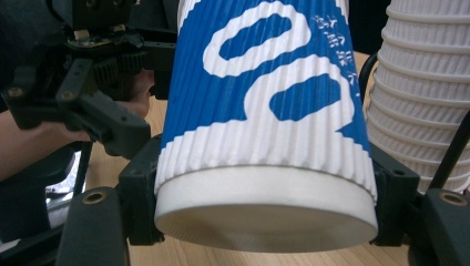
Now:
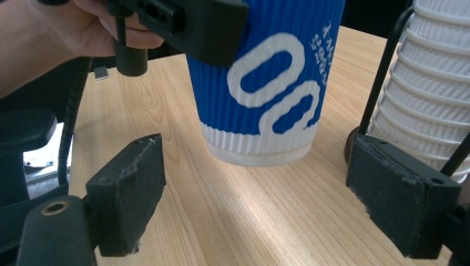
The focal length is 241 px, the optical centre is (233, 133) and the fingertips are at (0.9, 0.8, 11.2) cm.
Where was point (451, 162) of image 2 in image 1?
[444, 166]
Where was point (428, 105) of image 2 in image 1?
[412, 107]
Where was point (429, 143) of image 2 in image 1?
[416, 146]
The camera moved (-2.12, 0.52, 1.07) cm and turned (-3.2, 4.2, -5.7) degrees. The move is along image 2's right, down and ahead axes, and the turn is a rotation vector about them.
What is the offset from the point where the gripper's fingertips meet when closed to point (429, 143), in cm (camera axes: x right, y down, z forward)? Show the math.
Match in image 1: (416, 146)
Lens distortion: small
With the camera's turn undone = (416, 146) rotated by (3.2, -4.2, 5.7) degrees = (388, 149)
Disparity in x = 388 - 429 = -41 px
Pixels from centre = 388 - 233 = 155 px
Depth = (focal length * move right - pixels from centre * move ahead) / disparity = (241 * (-2.12) - 155 * 1.07) / (-41) = (-510.92 - 165.85) / (-41) = -676.77 / (-41) = 16.5 cm
Right of the camera = (x - centre x) * depth / focal length = (429 - 233) * 16.5 / 241 = 13.4 cm
Down from the camera = (y - centre y) * depth / focal length = (143 - 133) * 16.5 / 241 = 0.7 cm
From the fingertips = (right, down, depth) - fingertips = (13.4, 0.7, 16.5) - (0.9, 0.8, 11.2) = (12.5, -0.1, 5.3) cm
Between the fingers? no
